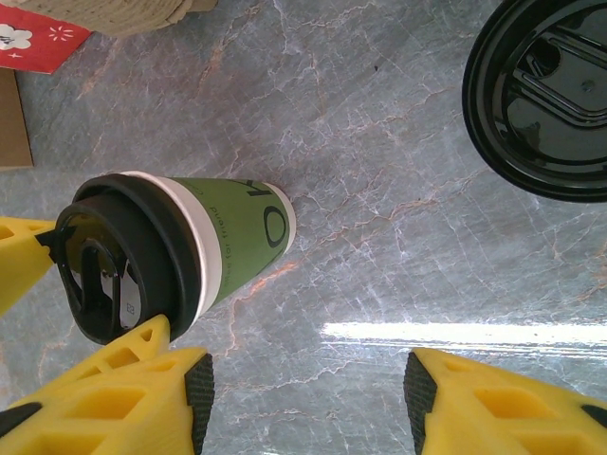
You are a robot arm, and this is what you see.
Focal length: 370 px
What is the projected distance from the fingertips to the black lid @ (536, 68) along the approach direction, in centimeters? 9.6
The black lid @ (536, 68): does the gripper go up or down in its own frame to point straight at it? up
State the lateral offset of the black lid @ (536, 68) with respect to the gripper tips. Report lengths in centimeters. right: 9.4
